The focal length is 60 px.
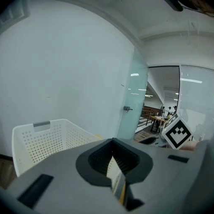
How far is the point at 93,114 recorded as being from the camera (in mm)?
899

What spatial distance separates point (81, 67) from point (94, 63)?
7.08 inches

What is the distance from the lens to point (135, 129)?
64.75 inches

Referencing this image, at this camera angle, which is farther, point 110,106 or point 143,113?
point 143,113

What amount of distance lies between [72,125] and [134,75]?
128.8 cm

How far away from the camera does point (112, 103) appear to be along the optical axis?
3.514 feet

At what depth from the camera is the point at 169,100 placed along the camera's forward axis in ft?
11.743

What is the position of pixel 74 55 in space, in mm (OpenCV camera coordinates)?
(-379, -585, 566)

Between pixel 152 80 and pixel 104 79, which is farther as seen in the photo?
pixel 152 80

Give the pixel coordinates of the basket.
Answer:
(41, 140)

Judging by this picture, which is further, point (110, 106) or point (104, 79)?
point (110, 106)

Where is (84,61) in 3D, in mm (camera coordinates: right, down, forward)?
(-283, -551, 650)

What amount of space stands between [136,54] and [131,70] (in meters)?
0.444

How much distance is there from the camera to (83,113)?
0.810 meters

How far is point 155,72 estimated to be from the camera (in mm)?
1985

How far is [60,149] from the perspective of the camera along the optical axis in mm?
292

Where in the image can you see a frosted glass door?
[132,104]

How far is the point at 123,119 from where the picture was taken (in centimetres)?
115.7

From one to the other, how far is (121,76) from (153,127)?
393.3cm
